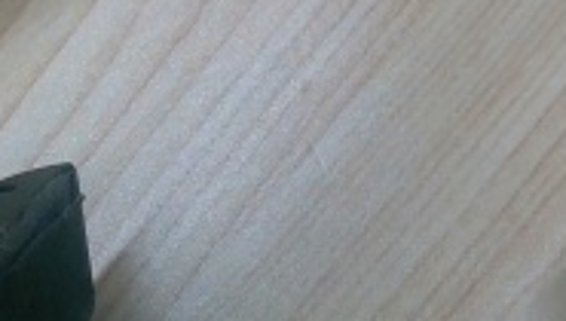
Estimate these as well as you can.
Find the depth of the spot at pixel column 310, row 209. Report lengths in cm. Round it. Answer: 11 centimeters
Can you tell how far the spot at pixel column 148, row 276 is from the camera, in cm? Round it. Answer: 10 centimeters
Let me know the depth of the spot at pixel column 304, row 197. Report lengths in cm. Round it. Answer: 11 centimeters
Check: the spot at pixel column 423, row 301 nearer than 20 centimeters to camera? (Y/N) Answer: Y
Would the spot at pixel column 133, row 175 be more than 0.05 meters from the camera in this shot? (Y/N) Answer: Y
